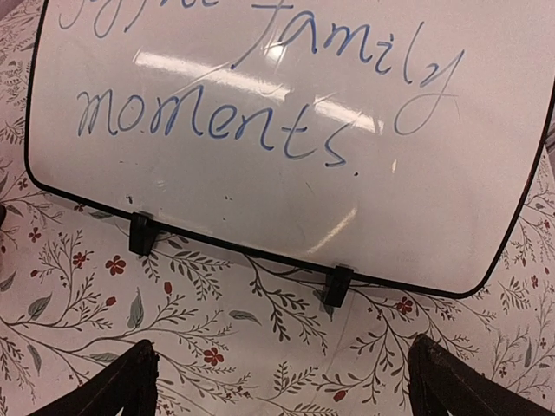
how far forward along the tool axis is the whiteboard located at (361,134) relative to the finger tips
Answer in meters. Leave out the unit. 0.115
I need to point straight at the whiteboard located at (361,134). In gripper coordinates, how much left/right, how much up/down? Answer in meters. right: 0.050, up: 0.053
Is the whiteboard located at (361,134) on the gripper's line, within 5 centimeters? No.
